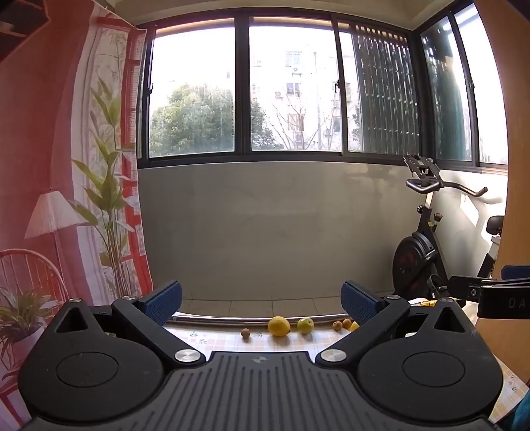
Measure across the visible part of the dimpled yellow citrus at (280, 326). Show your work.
True span ~ 6.0 cm
Edges: (267, 326), (290, 326)
Apparent span = 290 - 267 = 23 px
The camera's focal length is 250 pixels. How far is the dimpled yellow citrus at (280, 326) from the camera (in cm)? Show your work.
Distance = focal length * true span / apparent span = 250 * 6.0 / 23 = 65.2 cm
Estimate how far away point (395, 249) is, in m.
1.673
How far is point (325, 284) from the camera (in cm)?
173.2
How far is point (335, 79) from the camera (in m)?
1.572
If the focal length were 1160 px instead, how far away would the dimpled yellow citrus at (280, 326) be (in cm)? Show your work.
Distance = focal length * true span / apparent span = 1160 * 6.0 / 23 = 302.6 cm
